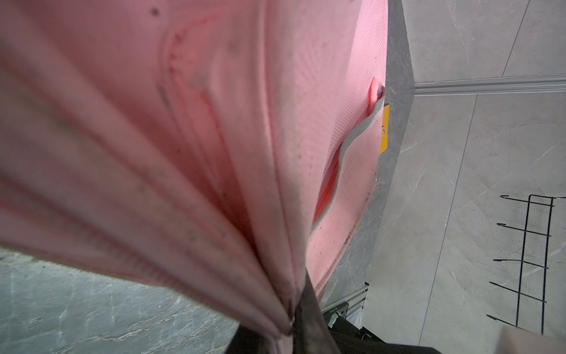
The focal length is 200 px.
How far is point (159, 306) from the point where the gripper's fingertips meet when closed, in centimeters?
14.8

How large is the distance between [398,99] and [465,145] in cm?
30.2

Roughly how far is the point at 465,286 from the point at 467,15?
0.70 m

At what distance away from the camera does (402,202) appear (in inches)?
29.10

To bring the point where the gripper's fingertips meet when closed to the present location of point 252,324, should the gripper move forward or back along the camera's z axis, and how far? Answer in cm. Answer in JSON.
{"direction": "back", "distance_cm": 3.4}

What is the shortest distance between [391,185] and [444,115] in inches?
11.79

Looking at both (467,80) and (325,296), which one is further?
(467,80)

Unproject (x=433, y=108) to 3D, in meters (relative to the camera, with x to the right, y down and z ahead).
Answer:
(0.580, -0.214, 0.758)

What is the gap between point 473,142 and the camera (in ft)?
2.17

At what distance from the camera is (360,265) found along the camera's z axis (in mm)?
613

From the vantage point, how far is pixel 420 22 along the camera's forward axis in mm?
551

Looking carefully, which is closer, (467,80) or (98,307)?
(98,307)

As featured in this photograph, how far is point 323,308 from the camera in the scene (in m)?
0.45

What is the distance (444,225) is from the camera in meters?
0.65

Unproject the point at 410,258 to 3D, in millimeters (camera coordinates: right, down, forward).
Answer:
(442, 292, 682)

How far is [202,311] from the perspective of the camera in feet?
0.68

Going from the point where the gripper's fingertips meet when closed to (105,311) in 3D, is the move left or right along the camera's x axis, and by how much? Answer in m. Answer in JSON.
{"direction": "left", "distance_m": 0.129}

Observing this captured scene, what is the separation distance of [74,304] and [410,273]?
2.712ft

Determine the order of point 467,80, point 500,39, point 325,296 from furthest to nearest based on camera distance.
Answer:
point 467,80
point 500,39
point 325,296

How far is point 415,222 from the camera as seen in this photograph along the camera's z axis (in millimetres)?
700

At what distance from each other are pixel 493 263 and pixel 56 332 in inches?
34.66

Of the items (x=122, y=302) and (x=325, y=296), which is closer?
(x=122, y=302)

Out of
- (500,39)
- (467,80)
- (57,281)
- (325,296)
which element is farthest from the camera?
(467,80)

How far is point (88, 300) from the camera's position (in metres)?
0.14

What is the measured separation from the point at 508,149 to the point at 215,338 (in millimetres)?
893

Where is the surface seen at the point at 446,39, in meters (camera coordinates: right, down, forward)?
(0.476, -0.349, 0.571)

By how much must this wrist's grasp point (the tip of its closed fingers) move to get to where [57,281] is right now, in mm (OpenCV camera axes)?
(-140, 16, 29)
